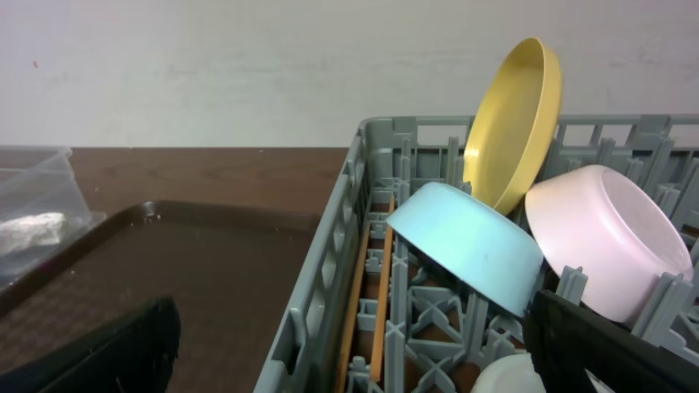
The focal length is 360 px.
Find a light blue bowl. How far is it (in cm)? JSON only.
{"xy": [474, 241], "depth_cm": 22.0}
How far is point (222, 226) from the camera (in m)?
0.432
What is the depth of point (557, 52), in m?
0.493
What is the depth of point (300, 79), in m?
0.572
